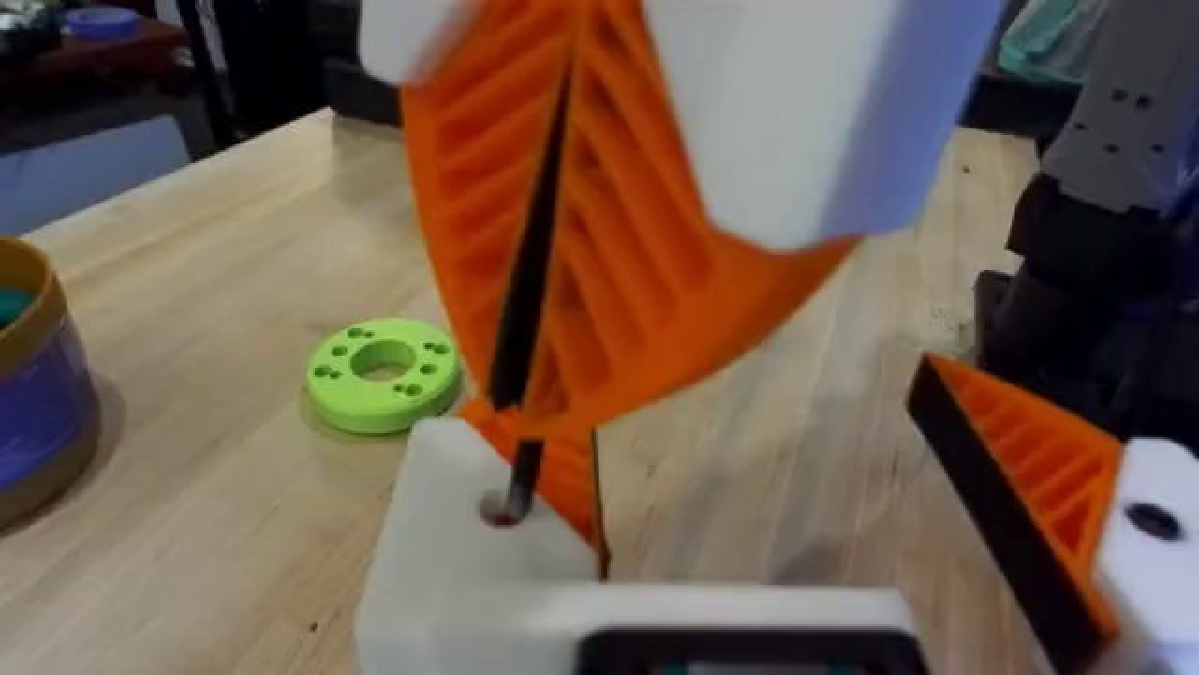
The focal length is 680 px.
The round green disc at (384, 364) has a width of 8.5 cm.
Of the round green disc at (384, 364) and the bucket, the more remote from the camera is the round green disc.
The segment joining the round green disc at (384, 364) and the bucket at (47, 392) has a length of 16.7 cm.
